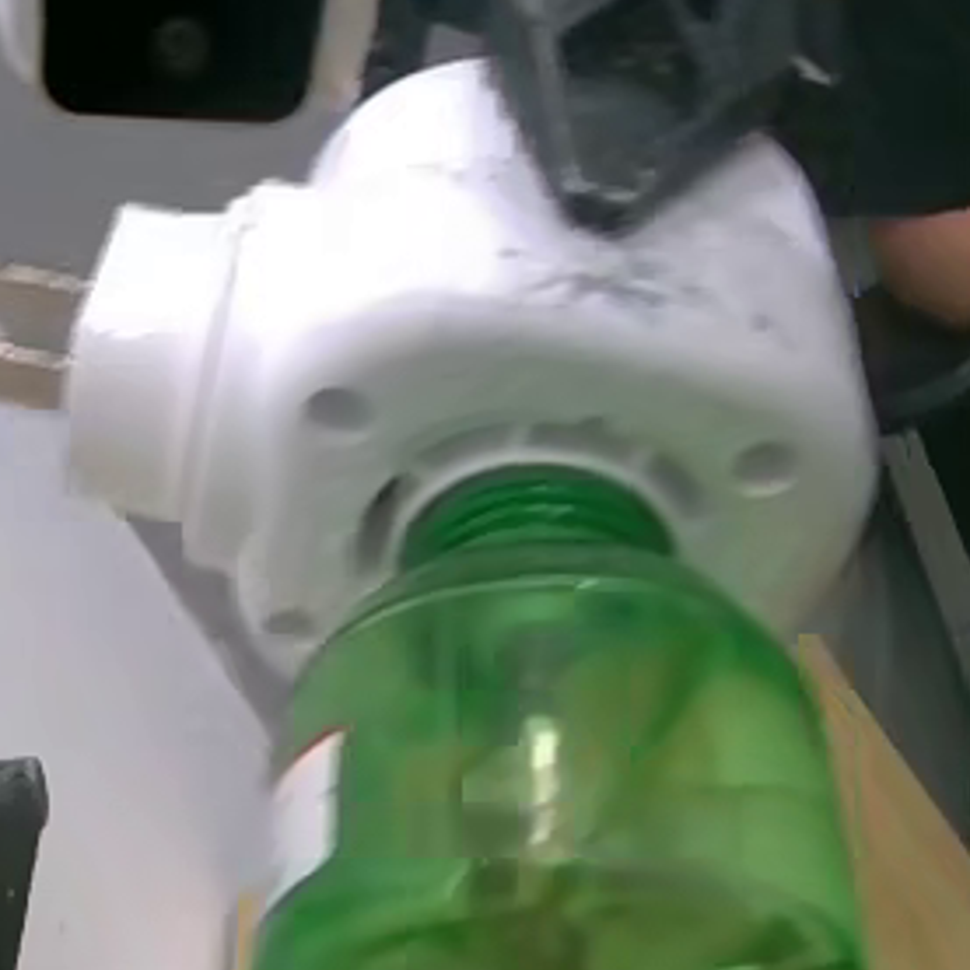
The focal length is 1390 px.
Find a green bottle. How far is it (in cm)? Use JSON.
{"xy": [565, 908], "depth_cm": 8.8}
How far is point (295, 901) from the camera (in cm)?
9.1
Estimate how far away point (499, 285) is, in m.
0.10
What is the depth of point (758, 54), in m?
0.11
